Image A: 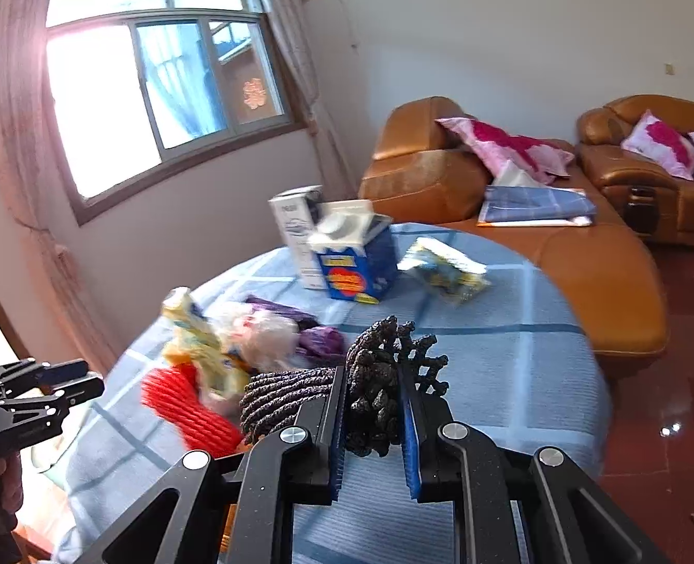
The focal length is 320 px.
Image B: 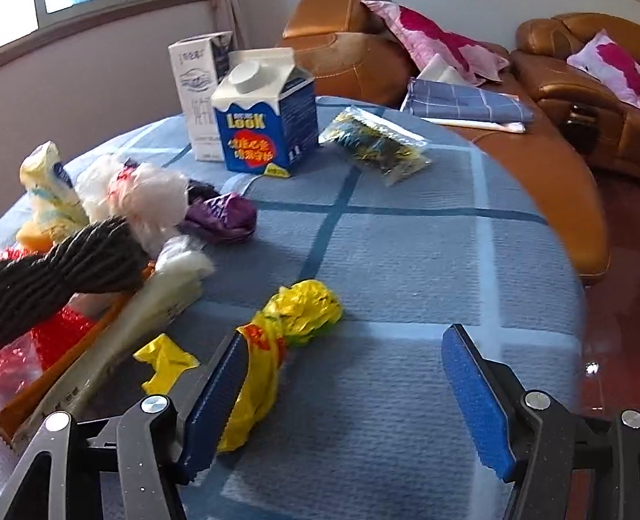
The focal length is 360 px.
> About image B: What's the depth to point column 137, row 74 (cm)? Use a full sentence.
The distance from the camera to point column 137, row 74 is 154.9cm.
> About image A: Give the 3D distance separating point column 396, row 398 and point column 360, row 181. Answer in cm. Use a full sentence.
The distance of point column 396, row 398 from point column 360, row 181 is about 277.8cm.
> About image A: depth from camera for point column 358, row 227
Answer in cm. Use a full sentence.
The scene depth at point column 358, row 227 is 34.2cm.
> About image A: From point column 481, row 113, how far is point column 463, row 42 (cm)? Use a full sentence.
Taking depth into account, point column 481, row 113 and point column 463, row 42 are 60.6cm apart.
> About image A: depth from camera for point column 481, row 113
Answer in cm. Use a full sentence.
Point column 481, row 113 sits 203.8cm from the camera.
